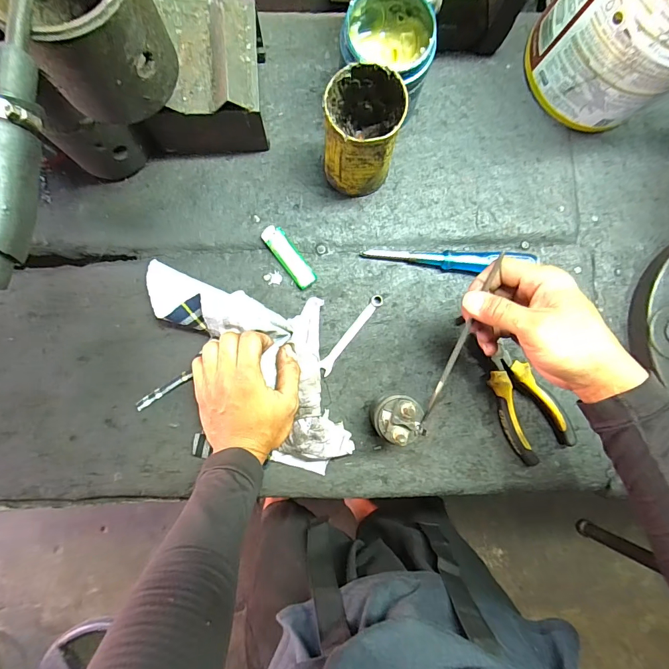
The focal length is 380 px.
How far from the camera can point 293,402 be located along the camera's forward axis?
39.0cm

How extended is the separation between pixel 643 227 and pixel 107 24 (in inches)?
21.98

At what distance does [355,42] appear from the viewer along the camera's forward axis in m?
0.395

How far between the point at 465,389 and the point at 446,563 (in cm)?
22.7

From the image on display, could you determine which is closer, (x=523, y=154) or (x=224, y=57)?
(x=224, y=57)

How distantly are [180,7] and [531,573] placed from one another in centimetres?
165.7

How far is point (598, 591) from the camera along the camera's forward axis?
48.99 inches

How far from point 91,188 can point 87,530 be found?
1.237 metres

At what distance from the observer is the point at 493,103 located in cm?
46.0

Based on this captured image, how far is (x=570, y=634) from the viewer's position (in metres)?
0.392

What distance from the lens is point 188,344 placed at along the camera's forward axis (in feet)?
1.439

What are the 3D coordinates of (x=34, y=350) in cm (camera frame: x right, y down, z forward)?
(-34.5, 1.9, 43.4)

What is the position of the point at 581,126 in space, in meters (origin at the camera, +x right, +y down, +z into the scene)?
(0.297, -0.250, 0.452)

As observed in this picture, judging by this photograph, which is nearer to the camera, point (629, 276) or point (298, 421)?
point (298, 421)

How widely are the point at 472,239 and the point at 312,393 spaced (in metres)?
0.260

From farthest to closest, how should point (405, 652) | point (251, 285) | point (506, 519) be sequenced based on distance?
point (506, 519) → point (251, 285) → point (405, 652)

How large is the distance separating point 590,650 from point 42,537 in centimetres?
186.3

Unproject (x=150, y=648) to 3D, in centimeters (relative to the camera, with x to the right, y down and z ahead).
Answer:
(-11.2, 19.1, 23.0)

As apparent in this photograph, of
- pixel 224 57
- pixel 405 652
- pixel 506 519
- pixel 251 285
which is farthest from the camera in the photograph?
pixel 506 519

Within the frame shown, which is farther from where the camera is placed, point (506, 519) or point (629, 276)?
point (506, 519)

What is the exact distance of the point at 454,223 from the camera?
44.5 centimetres

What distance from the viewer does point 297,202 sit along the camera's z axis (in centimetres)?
44.1

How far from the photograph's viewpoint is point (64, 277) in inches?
17.22
